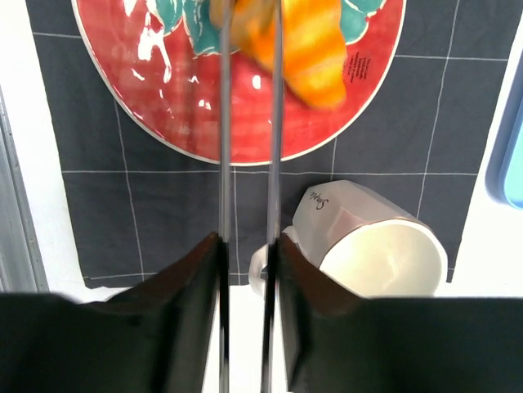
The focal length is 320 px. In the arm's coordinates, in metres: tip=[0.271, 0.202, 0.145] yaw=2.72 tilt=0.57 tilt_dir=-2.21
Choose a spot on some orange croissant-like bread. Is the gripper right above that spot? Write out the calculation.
Orange croissant-like bread: pixel (310, 47)
Where the gripper would land: (233, 171)
Gap right in the image ~ 0.043 m
Gap up in the image ~ 0.088 m
Image right, in the arm's axes = (cos(yaw), sin(yaw)) = (cos(2.72), sin(2.72)) = (-0.912, 0.409)
Image up, in the arm's axes = (-sin(yaw), cos(yaw)) = (-0.409, -0.912)
Move = gap right * image right + gap up * image up = 0.043 * (-0.912, 0.409) + 0.088 * (-0.409, -0.912) = (-0.075, -0.063) m
Target = tip + move = (0.271, 0.202) + (-0.075, -0.063) = (0.196, 0.139) m
Distance to move = sqrt((-0.075)**2 + (-0.063)**2) = 0.098 m
Lined up (within 0.02 m)? 0.098 >= 0.02, so no
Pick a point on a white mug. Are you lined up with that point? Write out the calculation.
White mug: pixel (380, 254)
Where the gripper would land: (233, 171)
Gap right in the image ~ 0.101 m
Gap up in the image ~ -0.046 m
Image right, in the arm's axes = (cos(yaw), sin(yaw)) = (cos(2.72), sin(2.72)) = (-0.912, 0.409)
Image up, in the arm's axes = (-sin(yaw), cos(yaw)) = (-0.409, -0.912)
Move = gap right * image right + gap up * image up = 0.101 * (-0.912, 0.409) + (-0.046) * (-0.409, -0.912) = (-0.073, 0.083) m
Target = tip + move = (0.271, 0.202) + (-0.073, 0.083) = (0.198, 0.285) m
Distance to move = sqrt((-0.073)**2 + 0.083**2) = 0.111 m
Lined up (within 0.02 m)? 0.111 >= 0.02, so no
